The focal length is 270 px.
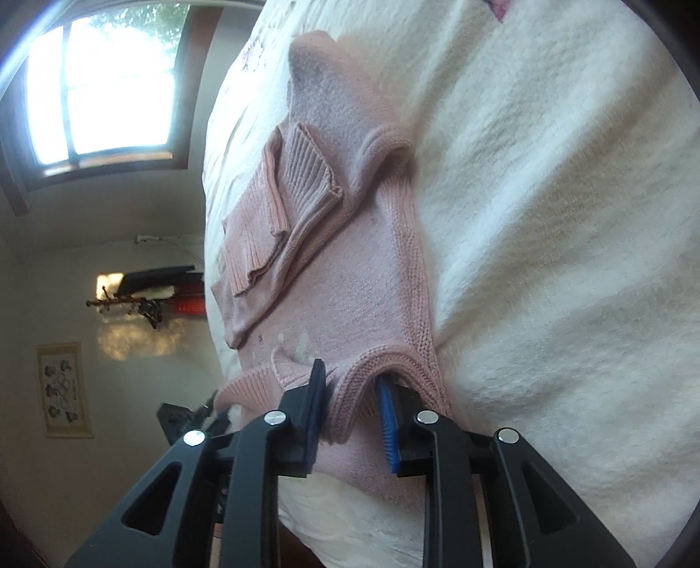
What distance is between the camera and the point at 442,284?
12.2 cm

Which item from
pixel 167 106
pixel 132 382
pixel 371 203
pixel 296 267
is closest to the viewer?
pixel 371 203

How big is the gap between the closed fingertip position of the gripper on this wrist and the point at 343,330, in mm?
73

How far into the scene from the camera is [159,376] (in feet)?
6.040

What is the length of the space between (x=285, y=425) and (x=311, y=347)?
0.179 m

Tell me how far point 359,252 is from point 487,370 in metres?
0.113

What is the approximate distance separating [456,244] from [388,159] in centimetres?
6.4

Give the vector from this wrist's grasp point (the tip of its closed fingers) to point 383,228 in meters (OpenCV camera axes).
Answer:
(0.018, -0.077, 0.026)

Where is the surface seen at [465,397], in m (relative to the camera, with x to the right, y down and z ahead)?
(0.055, 0.049, 0.114)

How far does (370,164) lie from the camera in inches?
5.44

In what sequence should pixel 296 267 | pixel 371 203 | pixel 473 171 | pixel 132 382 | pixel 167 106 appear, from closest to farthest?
pixel 473 171, pixel 371 203, pixel 296 267, pixel 167 106, pixel 132 382

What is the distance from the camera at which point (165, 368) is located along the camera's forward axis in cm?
189.1

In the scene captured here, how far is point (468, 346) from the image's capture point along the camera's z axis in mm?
113

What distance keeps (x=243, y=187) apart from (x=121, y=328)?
238.0 cm

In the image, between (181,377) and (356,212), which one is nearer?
(356,212)

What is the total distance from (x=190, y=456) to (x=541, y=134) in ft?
0.518

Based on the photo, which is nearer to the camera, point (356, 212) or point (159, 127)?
point (356, 212)

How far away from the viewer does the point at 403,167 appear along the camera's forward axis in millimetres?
138

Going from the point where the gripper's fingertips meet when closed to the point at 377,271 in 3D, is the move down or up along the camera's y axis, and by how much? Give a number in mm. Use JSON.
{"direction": "up", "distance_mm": 51}

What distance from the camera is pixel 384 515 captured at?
0.601 ft

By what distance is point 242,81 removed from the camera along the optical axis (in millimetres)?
576

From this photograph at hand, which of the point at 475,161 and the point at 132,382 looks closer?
the point at 475,161

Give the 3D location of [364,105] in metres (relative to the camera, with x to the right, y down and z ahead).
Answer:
(0.008, -0.115, 0.132)

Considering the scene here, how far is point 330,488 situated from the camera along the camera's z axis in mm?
258

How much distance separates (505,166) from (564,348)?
0.074 metres

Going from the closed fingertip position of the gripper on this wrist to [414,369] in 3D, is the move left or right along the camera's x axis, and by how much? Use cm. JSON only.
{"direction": "right", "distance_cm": 2.7}

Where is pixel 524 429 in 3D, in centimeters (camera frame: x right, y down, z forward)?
(7.6, 5.8, 8.9)
